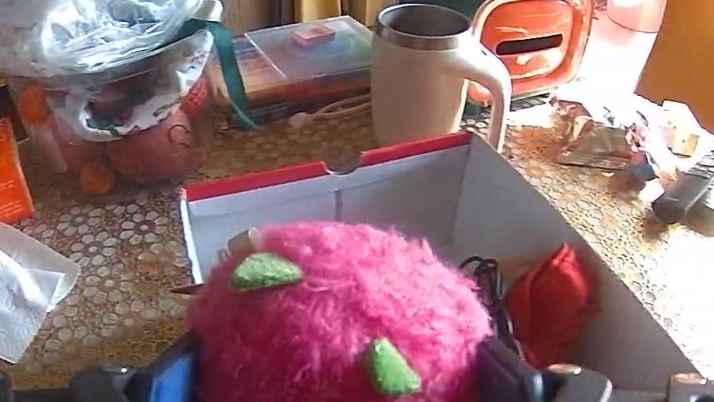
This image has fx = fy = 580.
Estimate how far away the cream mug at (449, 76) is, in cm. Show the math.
True span ≈ 12.6 cm
Opposite edges: (371, 73), (509, 79)
Apparent span = √((509 − 371)² + (79 − 73)²) = 138 px
Depth = focal length × true span / apparent span = 580 × 12.6 / 138 = 53.0 cm
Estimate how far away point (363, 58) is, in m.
0.631
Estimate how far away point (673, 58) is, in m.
0.939
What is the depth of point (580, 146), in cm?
57.3
